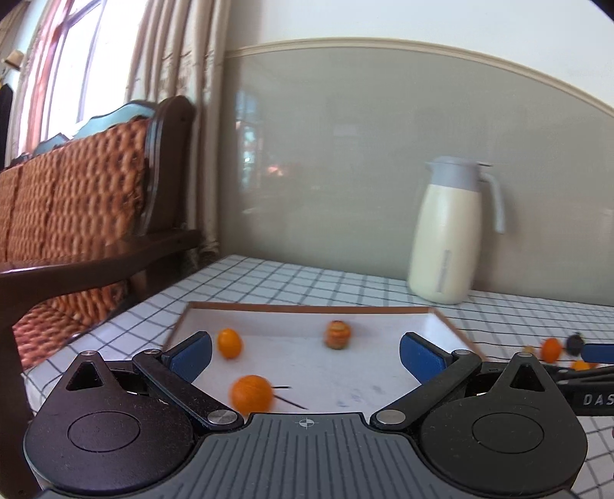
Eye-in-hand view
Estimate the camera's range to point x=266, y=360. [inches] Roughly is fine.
13 in.
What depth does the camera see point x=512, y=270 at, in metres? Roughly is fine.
0.58 m.
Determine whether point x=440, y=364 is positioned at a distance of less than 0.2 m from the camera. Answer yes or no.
Yes.
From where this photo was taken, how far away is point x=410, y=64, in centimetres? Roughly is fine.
52 cm.
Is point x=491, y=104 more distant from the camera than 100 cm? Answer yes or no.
No.
